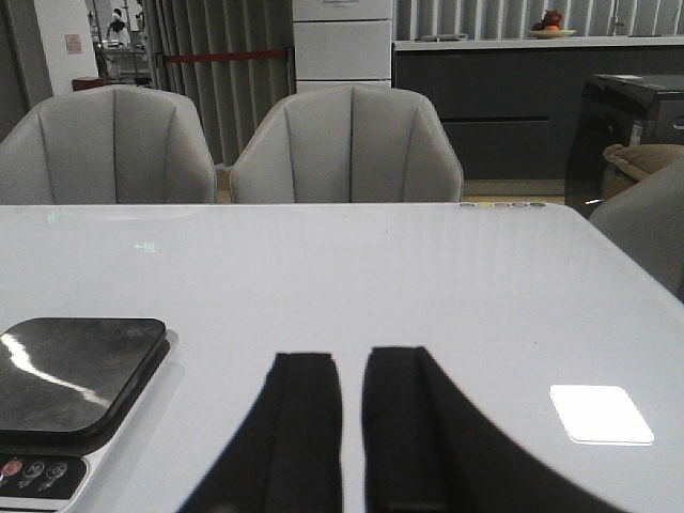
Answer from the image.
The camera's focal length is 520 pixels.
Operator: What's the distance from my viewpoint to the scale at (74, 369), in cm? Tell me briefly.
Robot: I'd estimate 39.4 centimetres.
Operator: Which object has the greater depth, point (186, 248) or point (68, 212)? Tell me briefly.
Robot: The farther one is point (68, 212).
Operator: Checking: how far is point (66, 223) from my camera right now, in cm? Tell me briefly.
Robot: Depth: 82.5 centimetres.
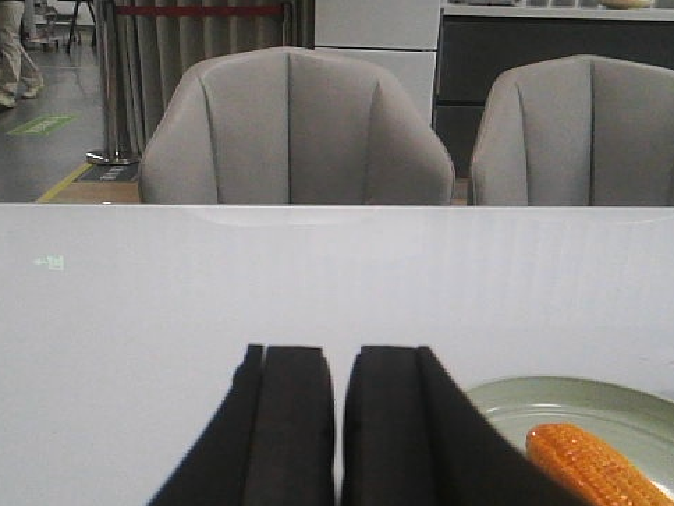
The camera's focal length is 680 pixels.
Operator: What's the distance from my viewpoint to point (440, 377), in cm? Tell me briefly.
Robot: I'd estimate 10.4 centimetres.
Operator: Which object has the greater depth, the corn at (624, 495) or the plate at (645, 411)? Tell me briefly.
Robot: The farther one is the plate.
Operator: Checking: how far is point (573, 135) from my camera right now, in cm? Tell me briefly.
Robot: Depth: 118.9 centimetres.
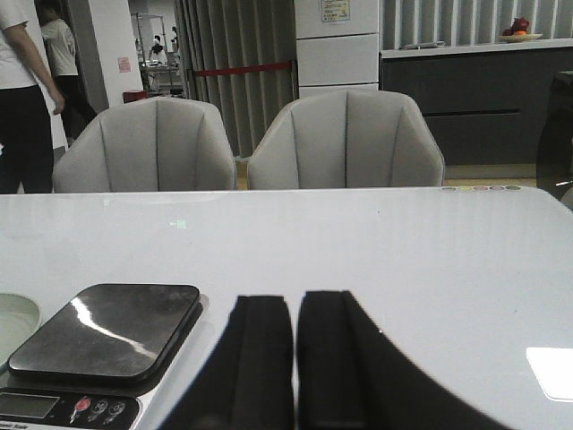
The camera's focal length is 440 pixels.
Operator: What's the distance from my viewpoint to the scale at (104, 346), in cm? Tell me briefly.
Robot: I'd estimate 38.9 centimetres.
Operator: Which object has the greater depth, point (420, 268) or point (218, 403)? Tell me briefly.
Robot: The farther one is point (420, 268).
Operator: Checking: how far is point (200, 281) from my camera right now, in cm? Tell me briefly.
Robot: Depth: 56.5 centimetres.
